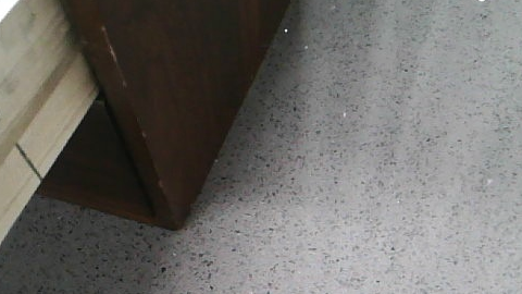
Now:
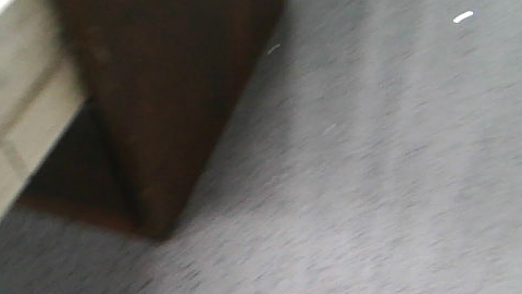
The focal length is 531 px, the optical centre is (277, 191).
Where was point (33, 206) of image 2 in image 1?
[46, 195]
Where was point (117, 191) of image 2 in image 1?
[132, 183]
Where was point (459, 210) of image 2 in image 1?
[476, 201]
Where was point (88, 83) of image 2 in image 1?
[102, 78]
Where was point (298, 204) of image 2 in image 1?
[312, 193]
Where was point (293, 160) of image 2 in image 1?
[307, 148]
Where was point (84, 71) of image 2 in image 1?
[98, 66]
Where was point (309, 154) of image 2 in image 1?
[323, 142]
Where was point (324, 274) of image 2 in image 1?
[339, 266]
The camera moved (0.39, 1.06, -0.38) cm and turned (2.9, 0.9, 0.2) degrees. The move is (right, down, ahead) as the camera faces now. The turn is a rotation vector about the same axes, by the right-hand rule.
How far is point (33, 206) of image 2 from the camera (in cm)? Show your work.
Match in image 1: (46, 195)
Lens distortion: small
With the camera's turn undone = (46, 195) rotated by (-2.9, -0.9, -0.2) degrees = (36, 223)
Disparity in y = 223 − 206 = 17 px
Pixels from centre = 223 − 191 = 32 px
Depth = (focal length × move down − pixels from centre × move ahead) / disparity = (531 × 1.06 − 32 × (-0.38)) / 17 = (562.86 − (-12.16)) / 17 = 575.02 / 17 = 33.8 cm
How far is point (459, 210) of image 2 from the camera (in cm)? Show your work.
Match in image 1: (476, 201)
Lens distortion: small
With the camera's turn undone = (476, 201) rotated by (-2.9, -0.9, -0.2) degrees = (467, 227)
Disparity in y = 227 − 210 = 17 px
Pixels from centre = 227 − 191 = 36 px
Depth = (focal length × move down − pixels from centre × move ahead) / disparity = (531 × 1.06 − 36 × (-0.38)) / 17 = (562.86 − (-13.68)) / 17 = 576.54 / 17 = 33.9 cm
